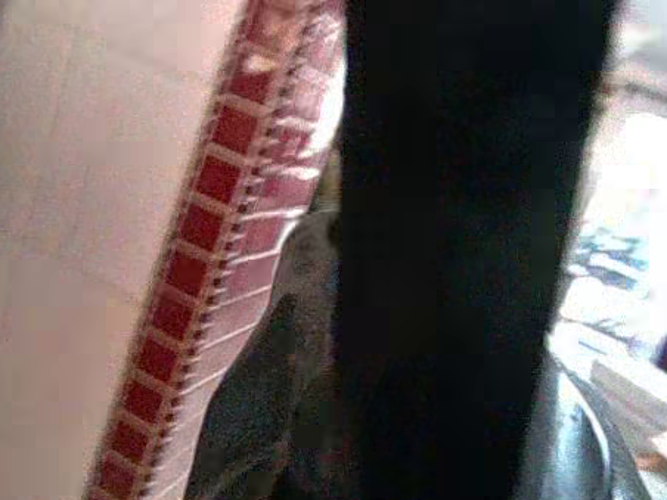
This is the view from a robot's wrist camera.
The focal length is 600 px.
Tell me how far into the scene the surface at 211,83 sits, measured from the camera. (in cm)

51.0

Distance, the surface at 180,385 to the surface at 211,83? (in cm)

27.7

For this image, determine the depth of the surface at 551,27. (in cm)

4.8

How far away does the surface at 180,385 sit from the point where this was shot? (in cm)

56.6

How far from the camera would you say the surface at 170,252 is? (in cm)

54.5

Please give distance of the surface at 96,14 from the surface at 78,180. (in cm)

15.7

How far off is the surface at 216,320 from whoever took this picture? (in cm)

54.3

